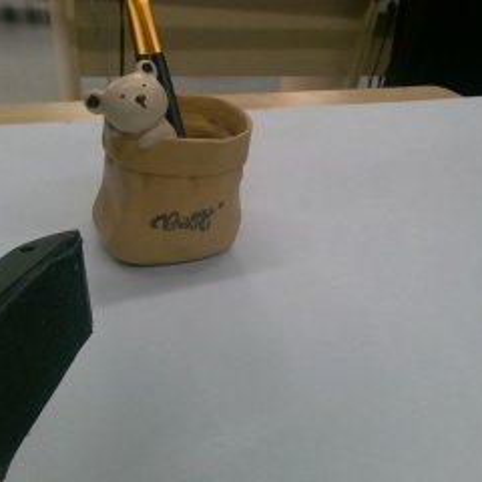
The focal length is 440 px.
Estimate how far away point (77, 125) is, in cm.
37.5
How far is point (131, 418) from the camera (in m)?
0.17
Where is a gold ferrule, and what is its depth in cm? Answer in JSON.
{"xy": [145, 35], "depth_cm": 24.0}
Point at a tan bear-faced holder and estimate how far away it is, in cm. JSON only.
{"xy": [169, 203], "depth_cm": 22.0}
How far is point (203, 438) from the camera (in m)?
0.17
